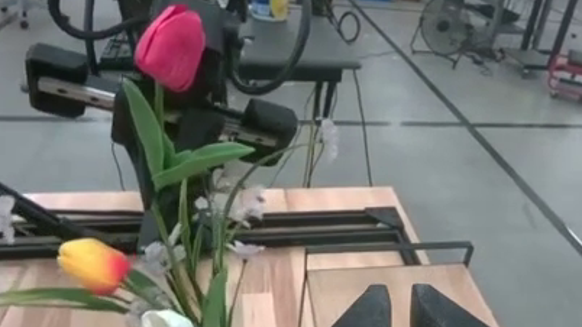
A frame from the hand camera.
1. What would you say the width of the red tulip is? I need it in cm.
3.8 cm.
